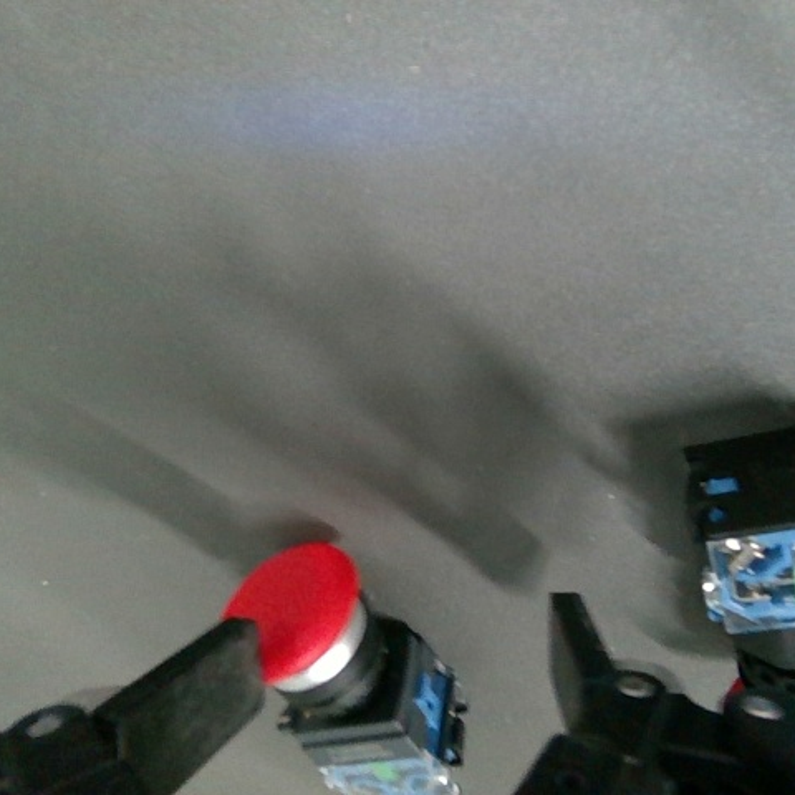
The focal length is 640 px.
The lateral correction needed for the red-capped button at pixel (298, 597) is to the left.
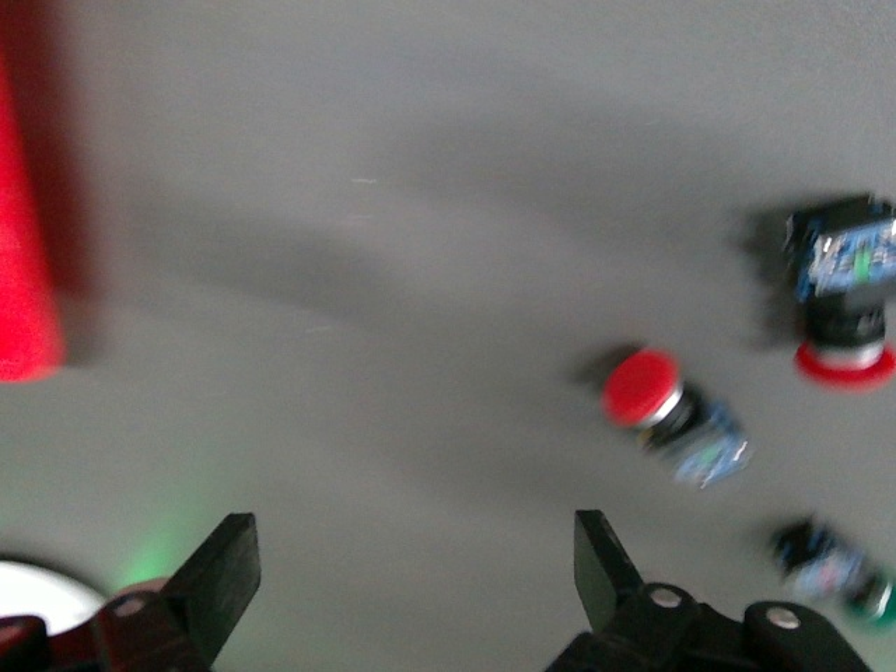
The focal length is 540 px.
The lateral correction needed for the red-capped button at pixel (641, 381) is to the right.
